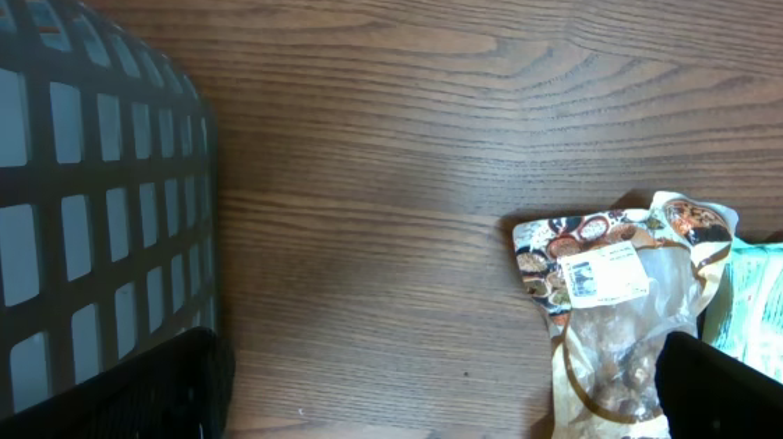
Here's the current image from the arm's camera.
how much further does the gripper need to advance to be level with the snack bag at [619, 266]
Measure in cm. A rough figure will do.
17
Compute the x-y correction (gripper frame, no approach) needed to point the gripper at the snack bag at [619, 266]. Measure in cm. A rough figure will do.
11 right / 10 down
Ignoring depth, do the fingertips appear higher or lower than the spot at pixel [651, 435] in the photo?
higher
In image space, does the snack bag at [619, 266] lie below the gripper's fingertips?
no
